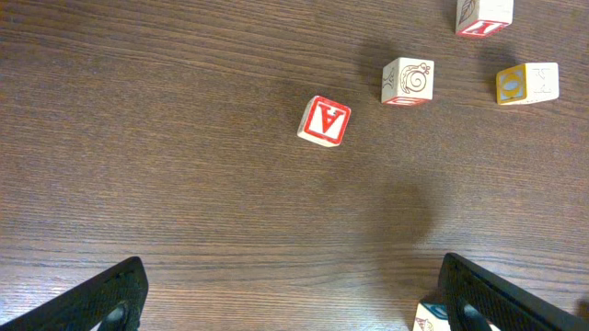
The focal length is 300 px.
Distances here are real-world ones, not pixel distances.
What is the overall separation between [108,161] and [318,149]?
0.554ft

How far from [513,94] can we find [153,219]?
0.322 m

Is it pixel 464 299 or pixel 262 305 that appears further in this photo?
pixel 262 305

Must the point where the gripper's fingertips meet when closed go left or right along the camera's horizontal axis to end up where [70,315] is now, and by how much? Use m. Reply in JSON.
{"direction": "left", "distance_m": 0.047}

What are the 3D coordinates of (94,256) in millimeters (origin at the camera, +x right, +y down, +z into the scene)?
(-156, 70, 231)

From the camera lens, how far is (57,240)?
0.228m

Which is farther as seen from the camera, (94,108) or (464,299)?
(94,108)

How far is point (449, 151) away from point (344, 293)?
159 millimetres

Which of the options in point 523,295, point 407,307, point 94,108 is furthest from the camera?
point 407,307

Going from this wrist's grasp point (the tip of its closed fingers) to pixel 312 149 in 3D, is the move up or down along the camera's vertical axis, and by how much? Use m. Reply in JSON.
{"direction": "up", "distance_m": 0.048}

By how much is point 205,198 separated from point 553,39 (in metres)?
0.358

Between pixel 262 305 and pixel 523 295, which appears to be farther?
pixel 262 305

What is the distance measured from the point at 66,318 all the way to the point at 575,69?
1.363ft

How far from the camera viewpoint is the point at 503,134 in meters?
0.280

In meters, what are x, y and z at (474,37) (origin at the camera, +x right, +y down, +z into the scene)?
(0.166, -0.119, 0.273)

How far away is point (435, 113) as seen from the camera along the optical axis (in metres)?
0.270

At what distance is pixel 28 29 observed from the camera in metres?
0.225

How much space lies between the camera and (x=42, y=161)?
8.91 inches

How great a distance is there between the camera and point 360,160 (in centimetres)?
26.1

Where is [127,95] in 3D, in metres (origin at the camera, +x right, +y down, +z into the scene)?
(-0.132, -0.056, 0.235)

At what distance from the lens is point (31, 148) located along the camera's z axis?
0.225 metres

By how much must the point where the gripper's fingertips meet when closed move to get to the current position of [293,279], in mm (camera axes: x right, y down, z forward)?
(0, 63, 157)

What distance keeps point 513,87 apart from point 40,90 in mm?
386

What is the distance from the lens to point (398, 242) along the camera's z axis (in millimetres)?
265

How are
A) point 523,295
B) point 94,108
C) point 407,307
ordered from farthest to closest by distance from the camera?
point 407,307 > point 94,108 > point 523,295

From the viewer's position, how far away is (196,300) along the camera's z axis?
242 millimetres

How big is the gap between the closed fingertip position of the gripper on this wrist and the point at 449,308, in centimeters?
4.9
